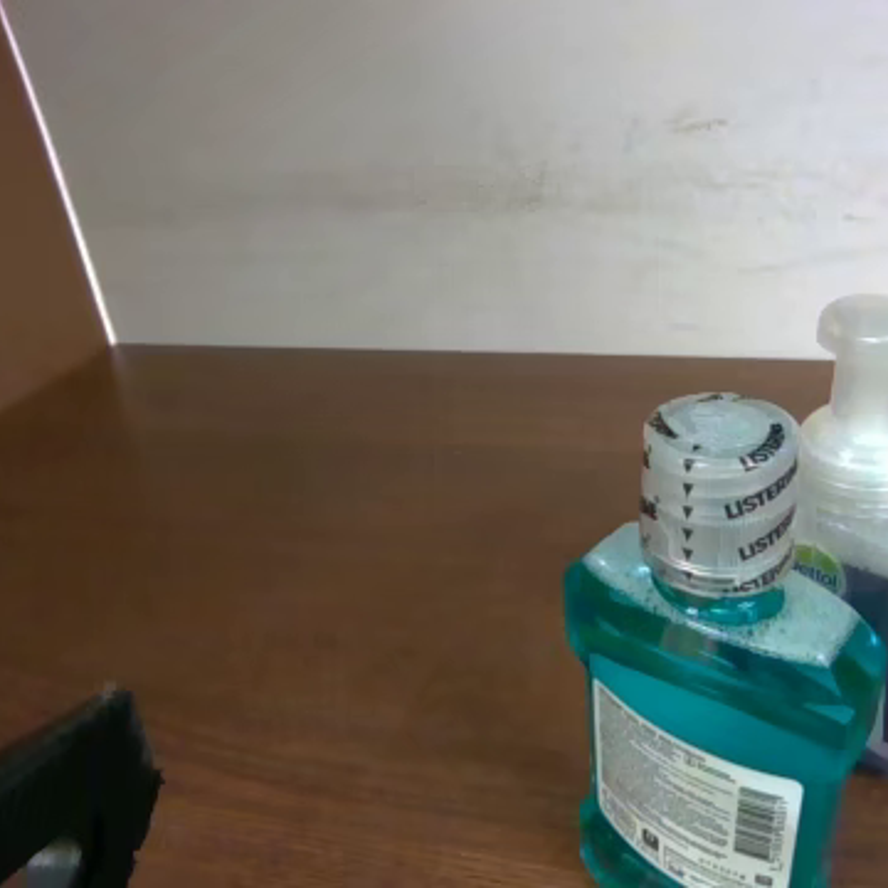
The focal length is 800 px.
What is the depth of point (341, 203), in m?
0.619
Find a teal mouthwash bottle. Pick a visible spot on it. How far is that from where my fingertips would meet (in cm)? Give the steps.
Where the fingertips would meet: at (534, 729), depth ≈ 9.5 cm
Teal mouthwash bottle: at (733, 657), depth ≈ 16.6 cm
Ahead = object depth − fingertip depth = 16.6 − 9.5 = 7.1 cm
Right of the fingertips ≈ 4.1 cm
Down from the fingertips ≈ 1.0 cm
Distance = √(ahead² + right² + down²) = √(7.1² + 4.1² + 1.0²) = 8.3 cm
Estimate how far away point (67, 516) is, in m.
0.474
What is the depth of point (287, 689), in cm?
33.9
